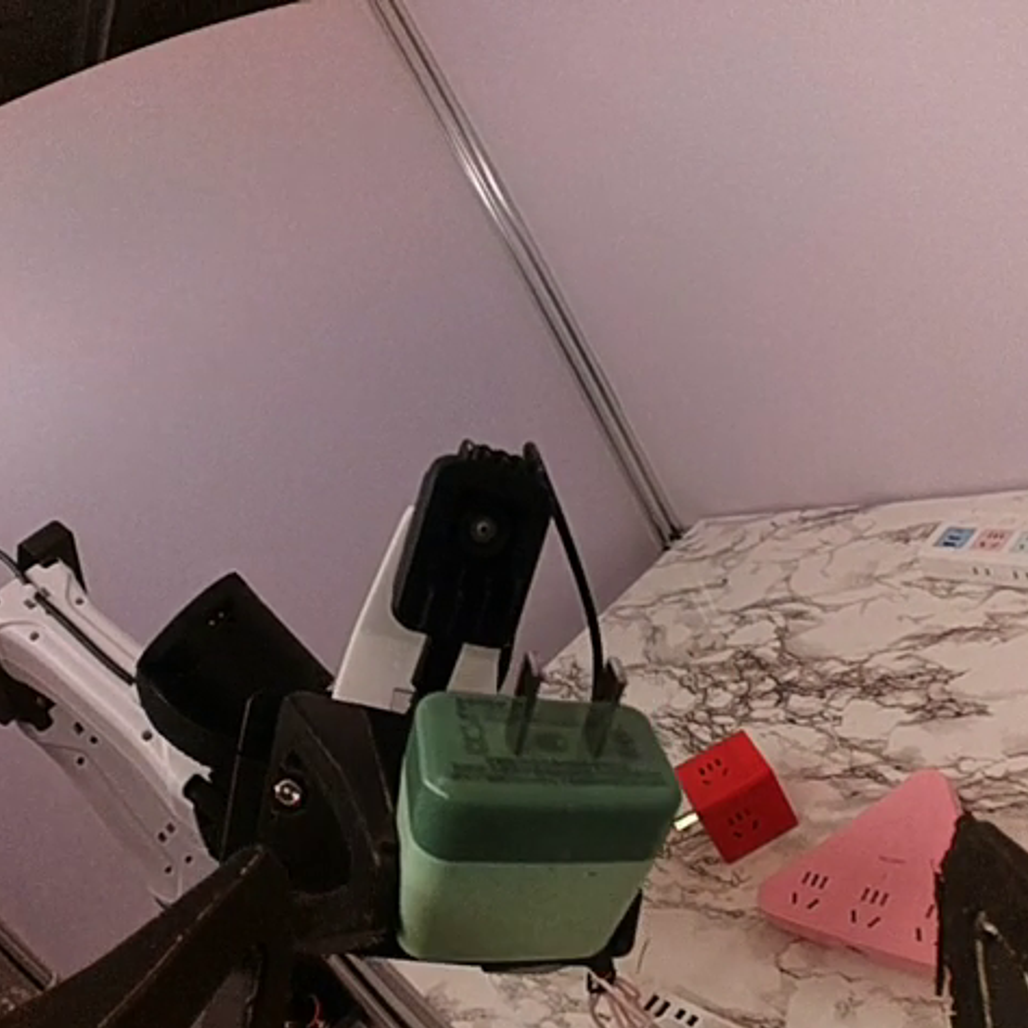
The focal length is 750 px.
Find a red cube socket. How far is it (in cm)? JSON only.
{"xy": [731, 786], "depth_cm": 46.7}
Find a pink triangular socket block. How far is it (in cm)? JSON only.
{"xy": [862, 894], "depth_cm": 36.3}
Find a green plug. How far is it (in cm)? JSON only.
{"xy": [534, 825], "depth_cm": 10.2}
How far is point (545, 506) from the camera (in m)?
0.209
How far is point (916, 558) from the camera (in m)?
0.701
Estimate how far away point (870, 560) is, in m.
0.747
